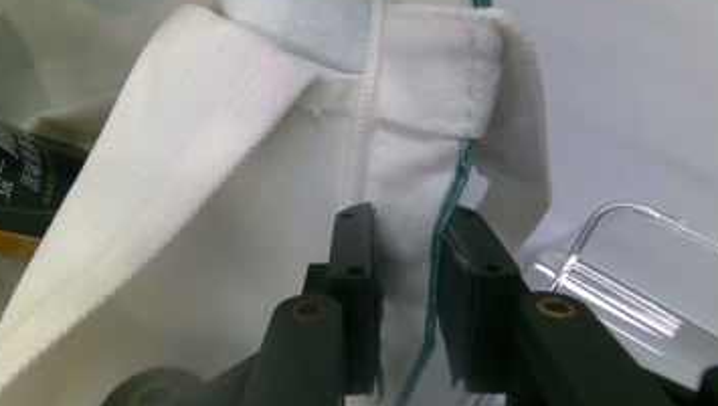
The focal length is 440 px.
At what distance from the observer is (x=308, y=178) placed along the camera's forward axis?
0.120m

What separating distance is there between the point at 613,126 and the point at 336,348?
0.193m

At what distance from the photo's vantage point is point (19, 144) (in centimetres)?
16.5

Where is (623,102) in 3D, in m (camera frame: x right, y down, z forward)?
(0.123, -0.047, 0.203)

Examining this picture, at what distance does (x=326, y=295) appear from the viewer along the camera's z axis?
0.243ft

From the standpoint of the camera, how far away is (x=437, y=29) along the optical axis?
92 millimetres

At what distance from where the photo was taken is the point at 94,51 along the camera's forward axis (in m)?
0.225

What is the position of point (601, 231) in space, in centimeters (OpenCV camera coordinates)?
(10.8, 1.3, 19.3)

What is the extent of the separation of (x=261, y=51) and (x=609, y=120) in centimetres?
16.8

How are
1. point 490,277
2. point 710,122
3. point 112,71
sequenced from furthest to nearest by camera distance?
point 112,71, point 710,122, point 490,277

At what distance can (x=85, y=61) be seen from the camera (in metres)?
0.224

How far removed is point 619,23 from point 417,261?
0.603ft

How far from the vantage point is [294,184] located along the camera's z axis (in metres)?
0.122

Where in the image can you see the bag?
[243, 174]

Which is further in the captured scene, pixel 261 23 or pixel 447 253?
pixel 261 23

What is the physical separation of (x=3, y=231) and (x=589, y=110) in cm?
24.8

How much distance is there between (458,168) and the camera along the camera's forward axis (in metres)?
0.096

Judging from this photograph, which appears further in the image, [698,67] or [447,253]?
[698,67]
